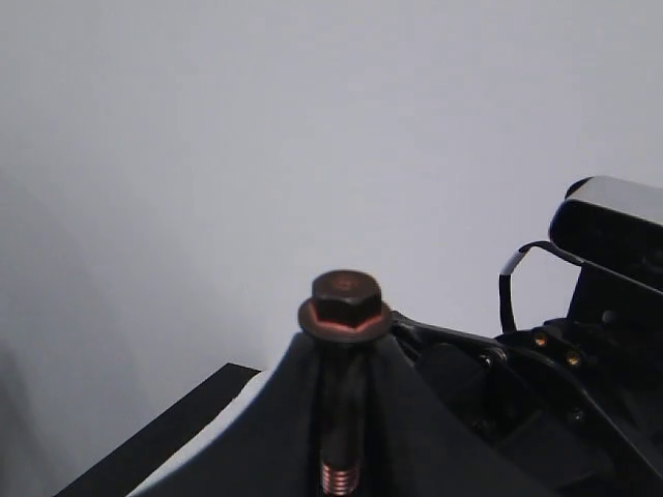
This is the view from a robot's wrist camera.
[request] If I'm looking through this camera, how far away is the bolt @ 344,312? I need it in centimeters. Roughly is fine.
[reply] 10 cm
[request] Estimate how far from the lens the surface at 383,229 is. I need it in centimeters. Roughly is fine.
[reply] 72 cm
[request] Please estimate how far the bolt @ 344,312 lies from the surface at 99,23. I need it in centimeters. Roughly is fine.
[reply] 83 cm
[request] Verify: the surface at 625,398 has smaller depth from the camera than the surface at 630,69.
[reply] yes
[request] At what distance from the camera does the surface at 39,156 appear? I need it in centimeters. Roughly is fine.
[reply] 91 cm
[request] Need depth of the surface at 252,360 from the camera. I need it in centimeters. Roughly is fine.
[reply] 88 cm
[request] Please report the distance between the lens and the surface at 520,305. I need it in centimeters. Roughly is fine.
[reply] 68 cm
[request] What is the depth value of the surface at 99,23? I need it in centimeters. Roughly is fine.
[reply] 78 cm
